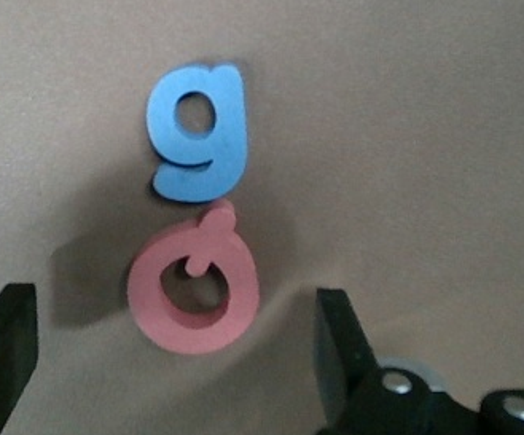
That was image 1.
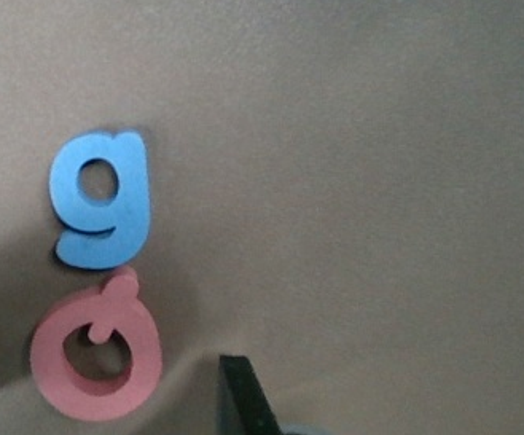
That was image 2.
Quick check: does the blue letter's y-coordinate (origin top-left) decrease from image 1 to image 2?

no

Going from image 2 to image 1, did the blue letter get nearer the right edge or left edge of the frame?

right edge

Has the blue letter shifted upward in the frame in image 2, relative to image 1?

no

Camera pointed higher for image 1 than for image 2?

no

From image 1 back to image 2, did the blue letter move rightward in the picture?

no

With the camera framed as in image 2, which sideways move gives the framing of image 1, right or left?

left

